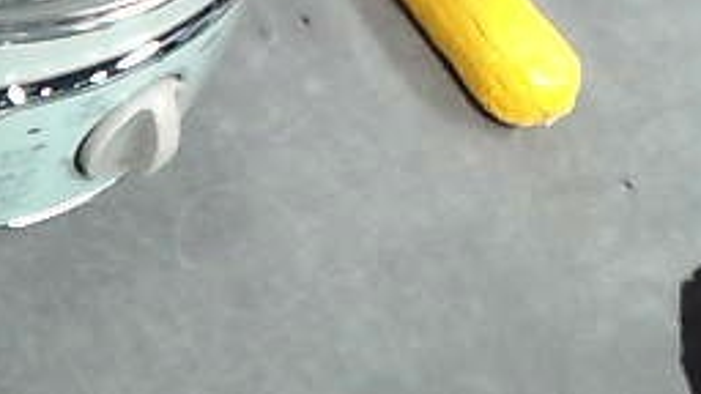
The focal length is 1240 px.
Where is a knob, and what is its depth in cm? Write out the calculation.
Position in the image: (132, 138)
Endpoints: (83, 174), (178, 111)
Span in the image = sqrt((178 - 83)^2 + (174 - 111)^2) = 114 px
True span ≈ 3.3 cm
Depth = focal length * true span / span in the image = 1240 * 3.3 / 114 = 35.9 cm
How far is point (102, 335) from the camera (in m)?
0.415
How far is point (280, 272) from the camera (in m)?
0.458
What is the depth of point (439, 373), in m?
0.461
